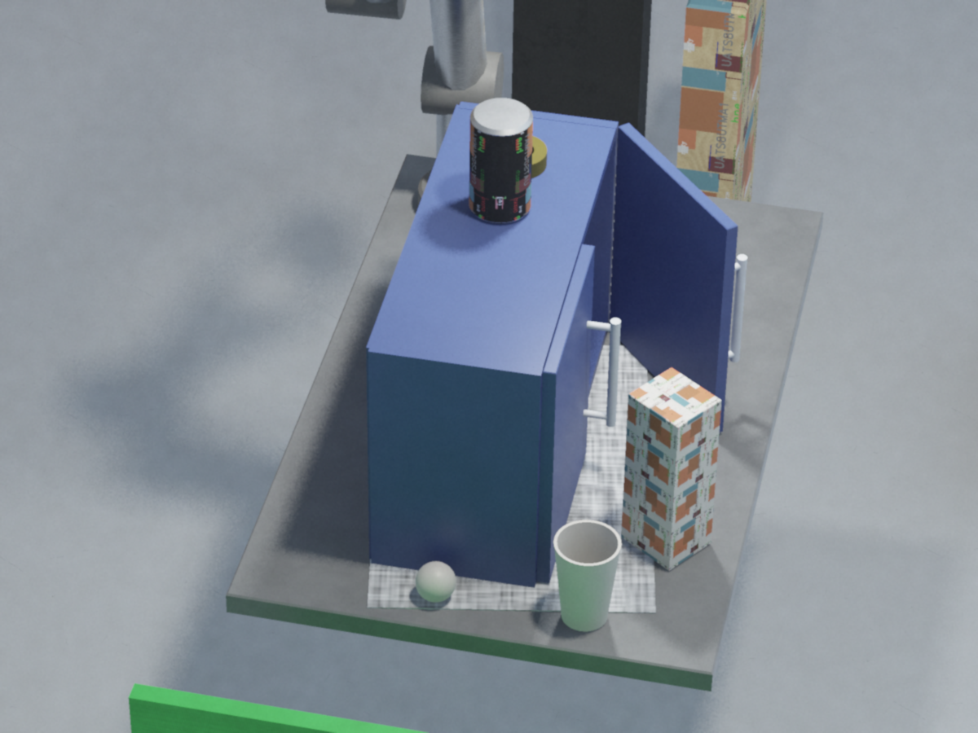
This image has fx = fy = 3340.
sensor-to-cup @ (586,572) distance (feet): 11.2
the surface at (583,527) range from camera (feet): 11.4
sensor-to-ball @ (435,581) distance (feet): 11.4
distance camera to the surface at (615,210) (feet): 12.3
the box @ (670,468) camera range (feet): 11.4
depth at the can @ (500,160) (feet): 11.4
